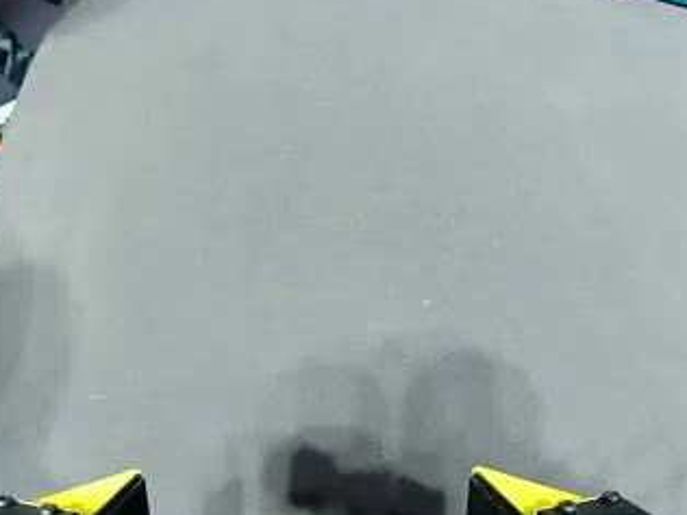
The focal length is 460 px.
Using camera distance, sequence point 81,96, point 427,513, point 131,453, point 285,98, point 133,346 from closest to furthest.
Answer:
point 427,513 → point 131,453 → point 133,346 → point 285,98 → point 81,96

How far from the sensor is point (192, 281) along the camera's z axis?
0.269 metres

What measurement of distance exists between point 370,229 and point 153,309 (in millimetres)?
140

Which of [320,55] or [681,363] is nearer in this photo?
[681,363]

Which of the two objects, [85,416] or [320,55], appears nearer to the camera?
[85,416]

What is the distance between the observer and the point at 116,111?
0.337 metres

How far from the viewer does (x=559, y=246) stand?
259 millimetres

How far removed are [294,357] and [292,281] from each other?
45 millimetres

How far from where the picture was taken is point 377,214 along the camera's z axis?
0.276 meters

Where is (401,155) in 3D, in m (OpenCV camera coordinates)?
(0.037, -0.066, 0.291)

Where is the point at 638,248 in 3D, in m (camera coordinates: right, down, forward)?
(0.190, -0.011, 0.254)

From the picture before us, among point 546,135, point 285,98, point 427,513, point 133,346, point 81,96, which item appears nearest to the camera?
point 427,513

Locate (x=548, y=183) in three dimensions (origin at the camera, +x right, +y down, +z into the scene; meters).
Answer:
(0.133, -0.050, 0.276)

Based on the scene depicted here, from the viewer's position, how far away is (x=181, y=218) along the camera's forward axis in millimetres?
288

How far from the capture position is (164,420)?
0.774 feet

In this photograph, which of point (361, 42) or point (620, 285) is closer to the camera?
point (620, 285)

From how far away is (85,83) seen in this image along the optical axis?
14.19 inches

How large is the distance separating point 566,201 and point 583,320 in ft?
0.256

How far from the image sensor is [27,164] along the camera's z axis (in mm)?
330

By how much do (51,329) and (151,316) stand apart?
81 millimetres

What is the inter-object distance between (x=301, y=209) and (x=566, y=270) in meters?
0.165

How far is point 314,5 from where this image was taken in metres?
0.365

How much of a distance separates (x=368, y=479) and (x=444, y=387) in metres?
0.062
